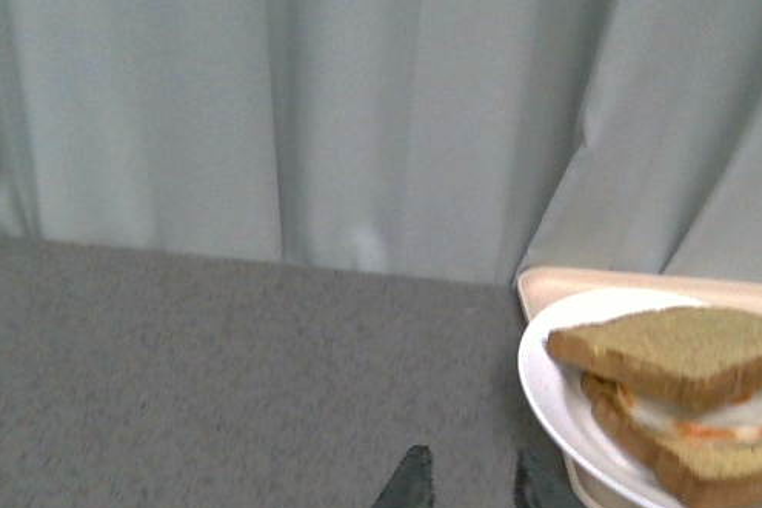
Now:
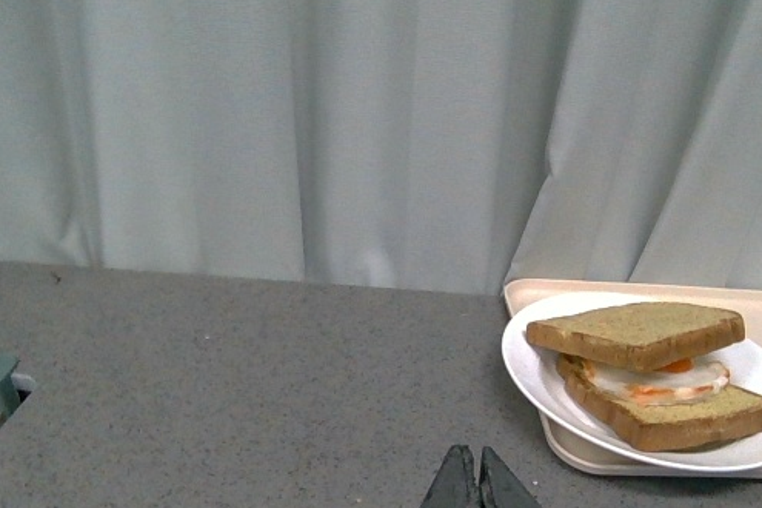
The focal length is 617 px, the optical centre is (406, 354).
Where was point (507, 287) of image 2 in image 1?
[521, 276]
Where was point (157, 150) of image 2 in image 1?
[99, 97]
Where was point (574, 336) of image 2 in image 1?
[611, 355]
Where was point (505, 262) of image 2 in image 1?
[520, 248]
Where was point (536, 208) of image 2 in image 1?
[561, 186]
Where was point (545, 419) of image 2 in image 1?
[570, 460]
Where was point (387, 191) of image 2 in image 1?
[381, 158]
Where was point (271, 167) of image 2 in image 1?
[241, 123]
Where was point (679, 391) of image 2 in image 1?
[741, 433]
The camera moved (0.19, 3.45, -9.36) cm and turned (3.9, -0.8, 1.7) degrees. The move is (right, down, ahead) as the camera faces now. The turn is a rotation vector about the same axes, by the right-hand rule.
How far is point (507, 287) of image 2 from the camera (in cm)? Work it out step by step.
Same point in image 1: (521, 276)
Lens distortion: small
Corrected for the turn = (521, 276) rotated by (-3.9, 0.8, -1.7) degrees = (527, 315)
Shift in y = 315 − 287 = 28 px
Pixels from centre = 315 − 354 = -39 px
Depth = (focal length × move down − pixels from centre × move ahead) / shift = (617 × 3.45 − (-39) × (-9.36)) / 28 = (2128.65 − 365.04) / 28 = 1763.61 / 28 = 63.0 cm
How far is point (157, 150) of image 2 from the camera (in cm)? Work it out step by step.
Same point in image 1: (99, 97)
Lens distortion: small
Corrected for the turn = (99, 97) rotated by (-3.9, 0.8, -1.7) degrees = (110, 155)
Shift in x = 110 − 157 = -47 px
Pixels from centre = 110 − 406 = -296 px
Depth = (focal length × move right − pixels from centre × move ahead) / shift = (617 × 0.19 − (-296) × (-9.36)) / (-47) = (117.23 − 2770.56) / (-47) = -2653.33 / (-47) = 56.5 cm
